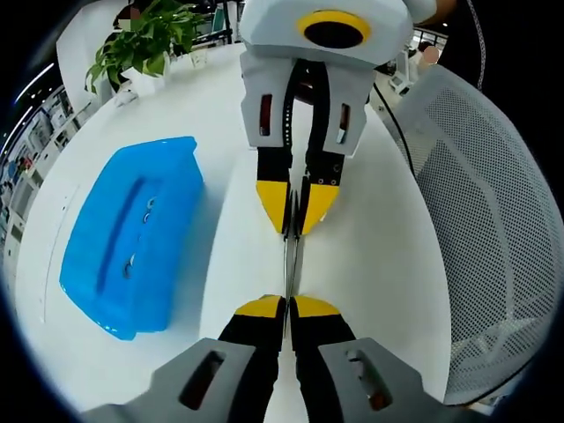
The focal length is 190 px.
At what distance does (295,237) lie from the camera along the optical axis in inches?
5.85

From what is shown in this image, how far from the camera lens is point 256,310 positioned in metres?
0.088

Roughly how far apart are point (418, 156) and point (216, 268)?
1.036ft

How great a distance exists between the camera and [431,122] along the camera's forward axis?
0.664 feet

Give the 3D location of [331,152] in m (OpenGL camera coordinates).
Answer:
(0.030, 0.039, -0.114)

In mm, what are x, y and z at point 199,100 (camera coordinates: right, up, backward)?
(-176, 231, -302)

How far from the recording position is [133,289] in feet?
0.238

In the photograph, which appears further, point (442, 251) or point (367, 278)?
point (442, 251)

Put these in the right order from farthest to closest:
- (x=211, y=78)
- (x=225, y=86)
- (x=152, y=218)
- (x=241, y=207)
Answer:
(x=211, y=78), (x=225, y=86), (x=241, y=207), (x=152, y=218)

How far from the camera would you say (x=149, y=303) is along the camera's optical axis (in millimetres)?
85

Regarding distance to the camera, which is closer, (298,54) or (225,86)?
(298,54)

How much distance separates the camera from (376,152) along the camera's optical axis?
0.708ft

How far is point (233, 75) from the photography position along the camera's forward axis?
0.391m

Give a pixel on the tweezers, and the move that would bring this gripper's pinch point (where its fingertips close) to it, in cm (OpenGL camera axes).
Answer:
(290, 264), offset (0.0, 1.9, -2.3)

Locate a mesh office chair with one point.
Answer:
(493, 220)

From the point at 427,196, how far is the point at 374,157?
0.108m

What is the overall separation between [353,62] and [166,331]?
0.727ft

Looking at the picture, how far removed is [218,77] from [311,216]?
49.4 centimetres

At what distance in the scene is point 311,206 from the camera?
12.8 centimetres
